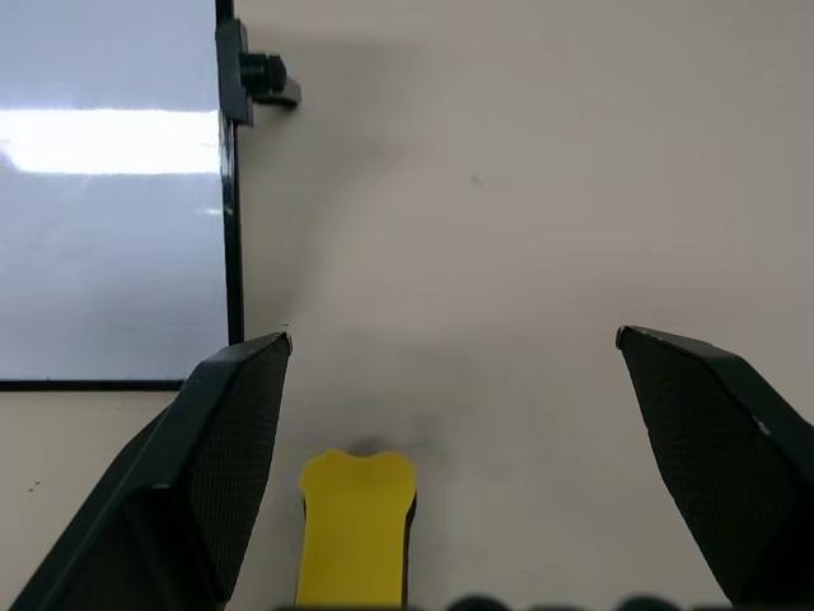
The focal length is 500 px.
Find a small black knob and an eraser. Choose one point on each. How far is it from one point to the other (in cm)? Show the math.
Small black knob: at (261, 77), depth ≈ 15.1 cm
Eraser: at (358, 528), depth ≈ 14.6 cm
Gap across the image ≈ 13.7 cm
Depth gap = 15.1 - 14.6 = 0.5 cm
Distance = sqrt(gap across the image^2 + depth gap^2) = sqrt(13.7^2 + 0.5^2) = 13.7 cm
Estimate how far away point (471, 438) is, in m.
0.18
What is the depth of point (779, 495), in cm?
6.0
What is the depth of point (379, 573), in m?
0.14
